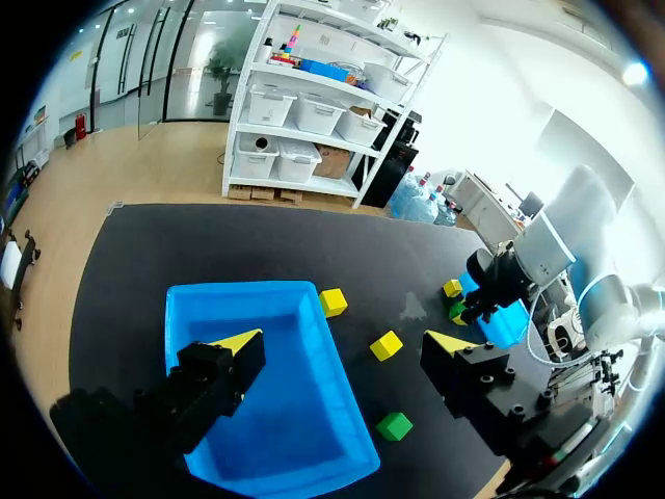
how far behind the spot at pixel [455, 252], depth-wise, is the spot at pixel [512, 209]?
55 inches
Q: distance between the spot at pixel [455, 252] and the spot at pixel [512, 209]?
90 inches
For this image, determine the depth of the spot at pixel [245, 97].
45 inches
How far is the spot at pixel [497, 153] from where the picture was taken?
102 inches
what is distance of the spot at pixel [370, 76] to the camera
46 inches
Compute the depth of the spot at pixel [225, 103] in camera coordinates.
81 inches
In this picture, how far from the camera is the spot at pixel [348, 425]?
7 inches
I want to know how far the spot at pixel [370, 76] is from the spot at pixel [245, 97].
35 inches
